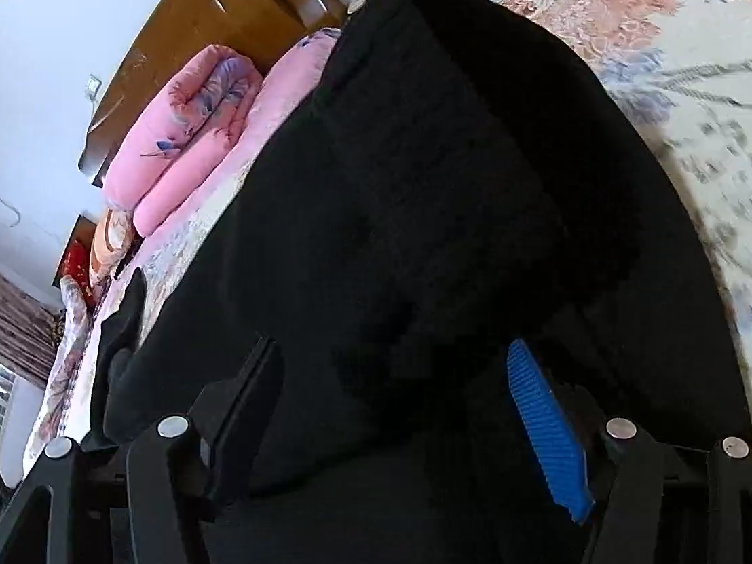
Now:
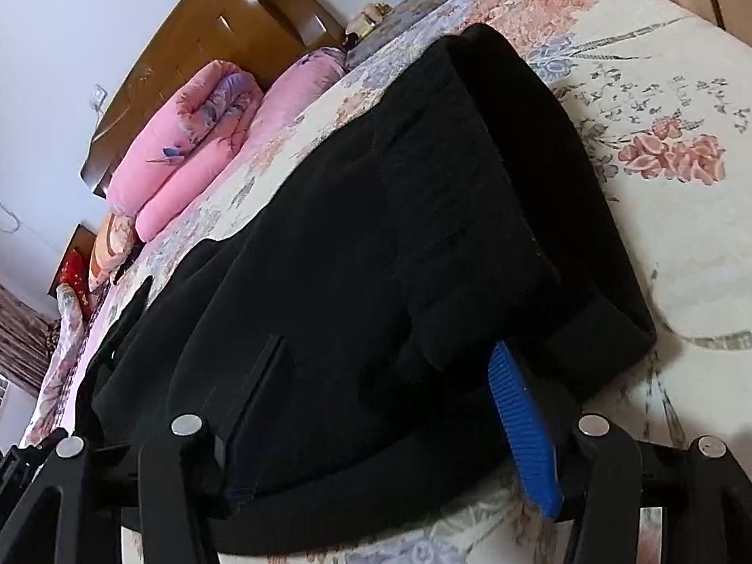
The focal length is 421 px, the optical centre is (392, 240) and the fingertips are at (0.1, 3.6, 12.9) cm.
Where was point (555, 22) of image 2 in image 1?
[628, 28]
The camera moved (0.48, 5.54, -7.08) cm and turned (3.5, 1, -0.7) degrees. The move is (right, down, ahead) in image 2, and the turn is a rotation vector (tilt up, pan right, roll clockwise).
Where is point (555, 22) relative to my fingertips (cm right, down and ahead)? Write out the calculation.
In image 1: (628, 28)
Lens distortion: too large to triangulate
Estimated depth ≈ 25.0 cm
Right of the camera ≈ 11.4 cm
Down from the camera ≈ -15.2 cm
Offset = (right, down, depth) − fingertips = (11.4, -15.2, 25.0) − (0.1, 3.6, 12.9) = (11.3, -18.8, 12.1) cm
Between the fingers? no
